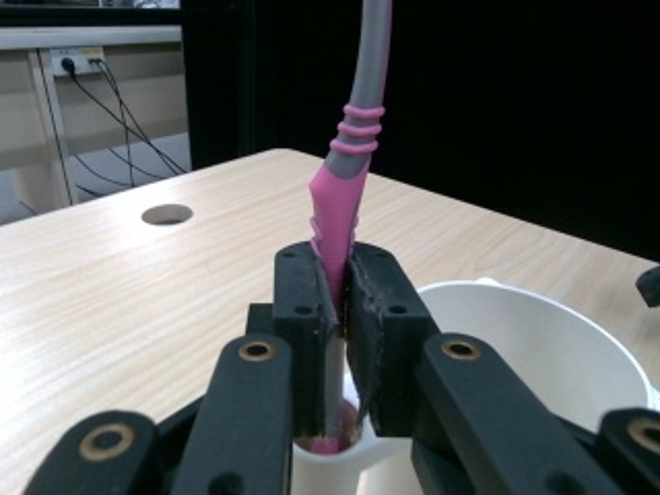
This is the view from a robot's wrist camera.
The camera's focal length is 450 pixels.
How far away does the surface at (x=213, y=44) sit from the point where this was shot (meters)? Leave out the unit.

1.316

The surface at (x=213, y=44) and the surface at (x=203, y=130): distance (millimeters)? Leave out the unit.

268

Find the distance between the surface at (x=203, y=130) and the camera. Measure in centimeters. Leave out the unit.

144.1

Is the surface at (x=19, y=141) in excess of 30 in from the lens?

Yes

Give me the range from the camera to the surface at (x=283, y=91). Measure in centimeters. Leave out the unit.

131.5

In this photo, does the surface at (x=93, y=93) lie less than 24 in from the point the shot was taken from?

No

